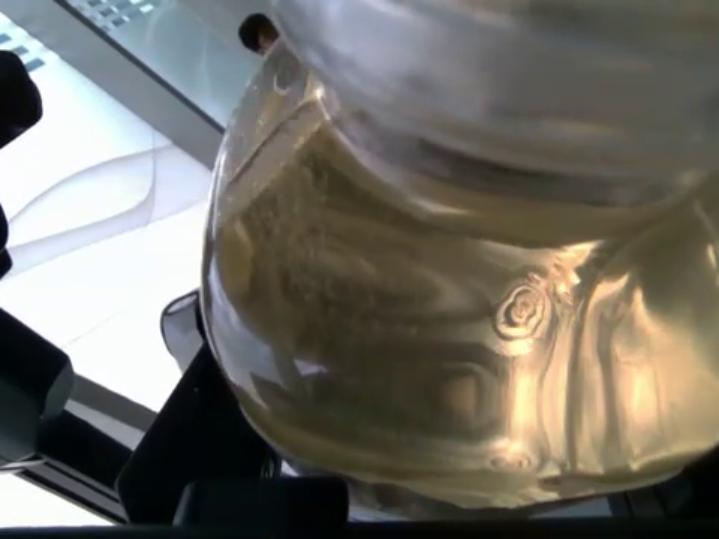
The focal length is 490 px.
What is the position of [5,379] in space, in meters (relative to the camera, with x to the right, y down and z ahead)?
(-0.139, 0.043, 0.196)

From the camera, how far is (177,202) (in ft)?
3.347

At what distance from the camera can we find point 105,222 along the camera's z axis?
94.7 centimetres

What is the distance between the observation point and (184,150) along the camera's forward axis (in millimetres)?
1057

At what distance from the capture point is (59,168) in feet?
3.037

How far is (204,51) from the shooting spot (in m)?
1.140

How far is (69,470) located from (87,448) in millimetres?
11

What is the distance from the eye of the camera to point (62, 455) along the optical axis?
0.218 meters

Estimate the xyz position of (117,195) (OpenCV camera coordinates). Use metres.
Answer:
(-0.471, -0.145, 0.969)

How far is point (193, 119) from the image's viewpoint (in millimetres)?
1085

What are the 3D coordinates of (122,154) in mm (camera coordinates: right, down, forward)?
(-473, -230, 991)

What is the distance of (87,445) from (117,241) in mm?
805

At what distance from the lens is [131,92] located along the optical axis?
1036 mm

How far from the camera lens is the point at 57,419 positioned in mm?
221
